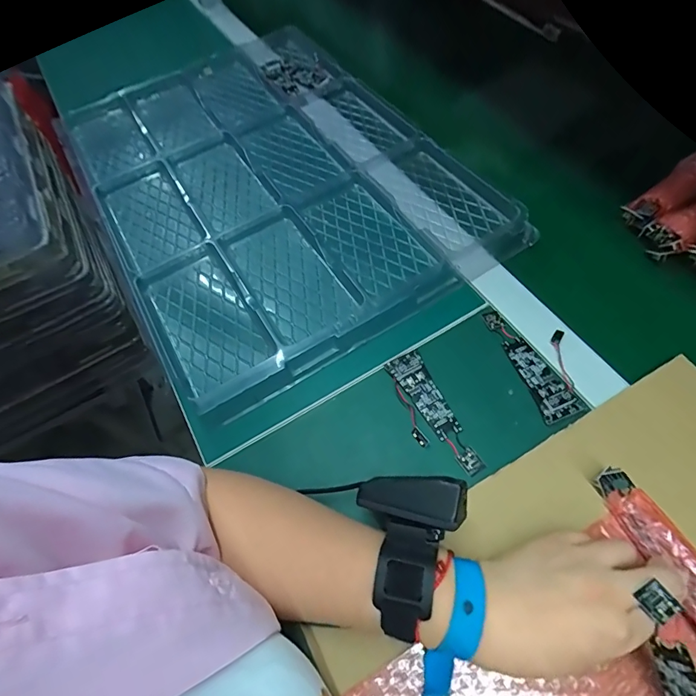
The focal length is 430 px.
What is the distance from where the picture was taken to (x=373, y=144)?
584 mm

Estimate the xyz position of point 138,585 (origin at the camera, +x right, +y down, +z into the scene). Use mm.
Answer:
(-82, 93, 168)

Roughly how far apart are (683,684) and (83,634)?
30.0 centimetres

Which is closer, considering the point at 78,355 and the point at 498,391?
the point at 498,391

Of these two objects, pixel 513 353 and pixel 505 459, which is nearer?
pixel 505 459

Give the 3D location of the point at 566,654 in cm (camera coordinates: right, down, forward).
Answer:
(12.2, 17.1, 23.9)

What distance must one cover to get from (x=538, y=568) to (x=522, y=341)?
198mm

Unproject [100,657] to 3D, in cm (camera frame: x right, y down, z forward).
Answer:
(-8.4, 10.5, 14.5)

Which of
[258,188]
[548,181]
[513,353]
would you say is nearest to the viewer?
[513,353]

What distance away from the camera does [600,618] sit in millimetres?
239

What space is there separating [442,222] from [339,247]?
118 millimetres

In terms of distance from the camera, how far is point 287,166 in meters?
0.571

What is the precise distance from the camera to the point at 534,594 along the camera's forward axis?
251mm

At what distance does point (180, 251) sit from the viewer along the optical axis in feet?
1.554

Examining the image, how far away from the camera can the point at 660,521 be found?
0.972 ft

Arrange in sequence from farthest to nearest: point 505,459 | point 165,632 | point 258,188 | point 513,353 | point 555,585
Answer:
point 258,188
point 513,353
point 505,459
point 555,585
point 165,632

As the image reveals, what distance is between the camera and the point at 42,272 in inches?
20.08

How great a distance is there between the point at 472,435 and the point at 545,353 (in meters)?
0.106

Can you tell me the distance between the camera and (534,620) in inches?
9.62

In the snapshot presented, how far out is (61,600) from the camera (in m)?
0.151

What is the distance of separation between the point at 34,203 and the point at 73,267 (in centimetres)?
8.2

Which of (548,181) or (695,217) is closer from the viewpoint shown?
(695,217)
